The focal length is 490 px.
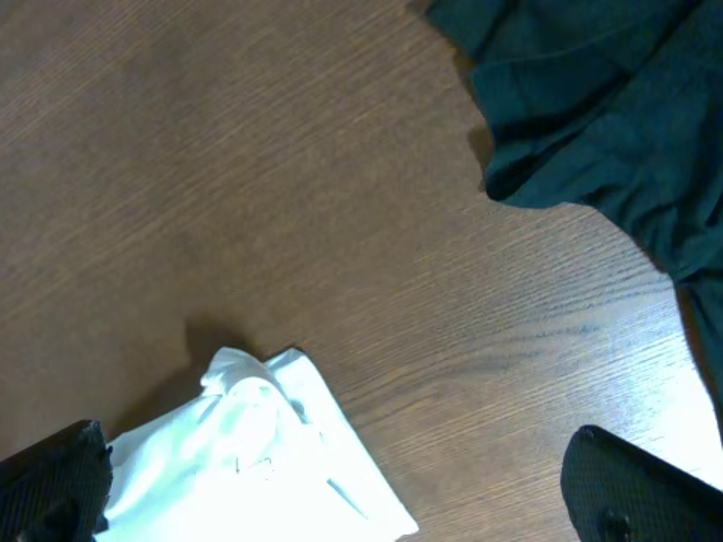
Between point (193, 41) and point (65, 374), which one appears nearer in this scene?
point (193, 41)

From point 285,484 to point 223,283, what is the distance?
0.14 m

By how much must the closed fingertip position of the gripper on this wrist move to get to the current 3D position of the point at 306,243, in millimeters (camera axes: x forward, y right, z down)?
(202, -28, -51)

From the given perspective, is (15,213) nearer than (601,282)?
No

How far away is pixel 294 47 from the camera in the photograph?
27.5cm

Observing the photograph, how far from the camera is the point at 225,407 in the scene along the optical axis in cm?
29.8

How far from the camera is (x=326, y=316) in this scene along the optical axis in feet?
1.00

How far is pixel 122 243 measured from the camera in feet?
1.03

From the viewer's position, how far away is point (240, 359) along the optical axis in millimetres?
308

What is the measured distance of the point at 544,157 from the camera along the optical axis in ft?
0.85

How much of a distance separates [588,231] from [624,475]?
0.715ft

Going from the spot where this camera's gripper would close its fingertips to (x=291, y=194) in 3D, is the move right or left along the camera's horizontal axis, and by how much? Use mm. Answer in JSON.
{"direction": "left", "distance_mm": 37}

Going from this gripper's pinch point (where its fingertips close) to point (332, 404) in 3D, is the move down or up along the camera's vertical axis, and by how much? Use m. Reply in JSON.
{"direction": "down", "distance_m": 0.051}

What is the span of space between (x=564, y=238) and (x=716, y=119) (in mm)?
88

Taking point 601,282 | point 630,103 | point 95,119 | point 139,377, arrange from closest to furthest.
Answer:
point 630,103 → point 601,282 → point 95,119 → point 139,377

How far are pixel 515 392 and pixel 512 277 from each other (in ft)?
0.23

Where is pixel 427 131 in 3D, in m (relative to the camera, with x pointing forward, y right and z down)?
(0.275, 0.036, -0.078)

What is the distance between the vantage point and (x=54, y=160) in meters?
0.31

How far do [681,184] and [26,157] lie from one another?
391mm

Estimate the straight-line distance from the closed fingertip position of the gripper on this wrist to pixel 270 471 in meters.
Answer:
0.24

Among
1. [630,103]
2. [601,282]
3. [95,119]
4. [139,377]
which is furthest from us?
[139,377]

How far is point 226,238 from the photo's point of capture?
0.994 feet

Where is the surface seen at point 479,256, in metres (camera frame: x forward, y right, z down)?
(0.284, 0.067, -0.008)

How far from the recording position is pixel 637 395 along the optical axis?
0.940ft

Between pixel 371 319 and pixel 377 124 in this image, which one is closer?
pixel 377 124

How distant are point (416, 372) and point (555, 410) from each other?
84mm

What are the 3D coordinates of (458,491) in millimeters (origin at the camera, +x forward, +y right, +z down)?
(313, 61, 140)
